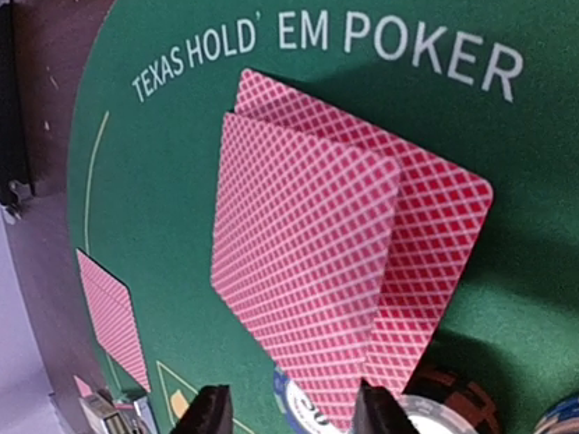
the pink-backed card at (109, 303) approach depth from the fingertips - 163 millimetres
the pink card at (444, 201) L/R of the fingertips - right
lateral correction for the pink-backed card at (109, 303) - left
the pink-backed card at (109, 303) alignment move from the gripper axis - left by 119 millimetres, down by 118 millimetres
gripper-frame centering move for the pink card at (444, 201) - right by 33 millimetres, up by 38 millimetres
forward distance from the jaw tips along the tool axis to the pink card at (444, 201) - 26 millimetres
